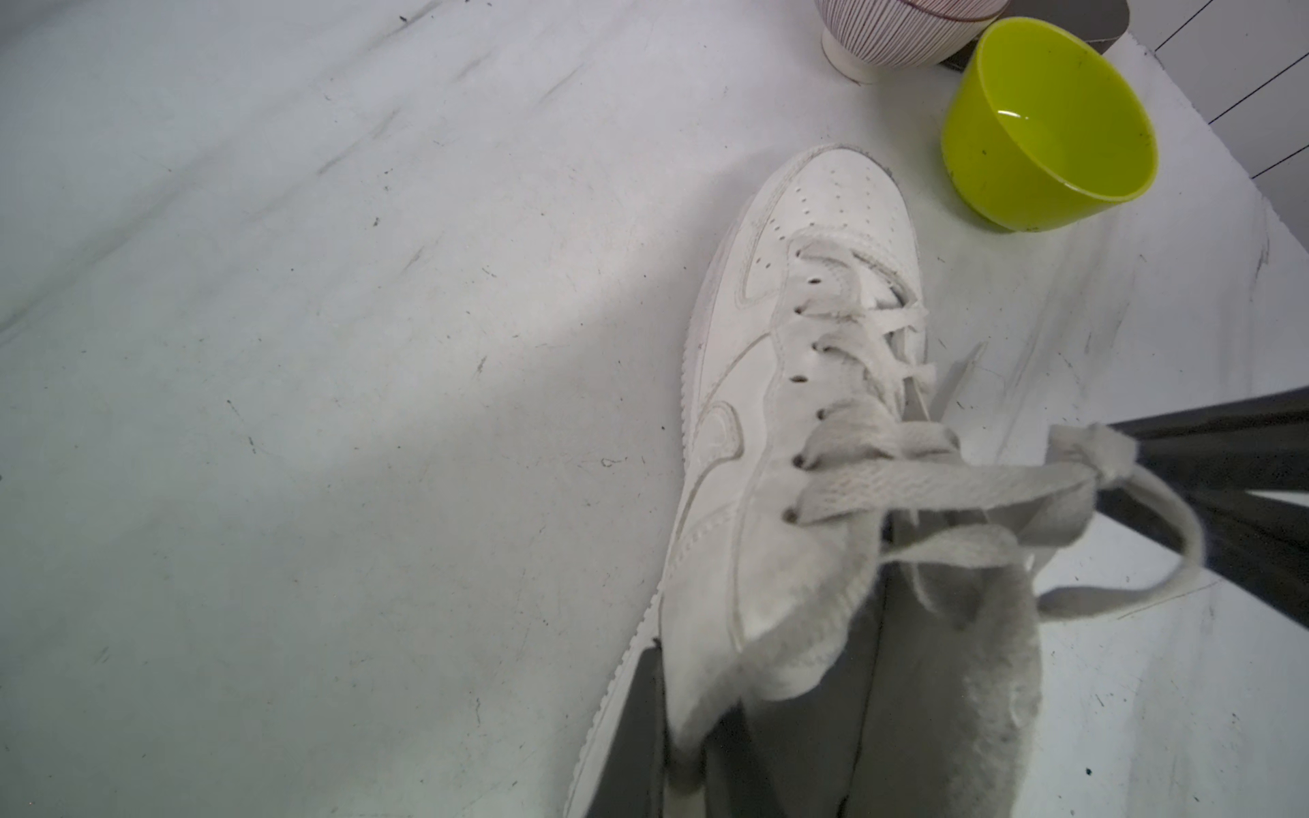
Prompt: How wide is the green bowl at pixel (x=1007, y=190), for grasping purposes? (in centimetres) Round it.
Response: 11

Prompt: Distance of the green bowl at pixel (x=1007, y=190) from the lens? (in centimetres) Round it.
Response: 24

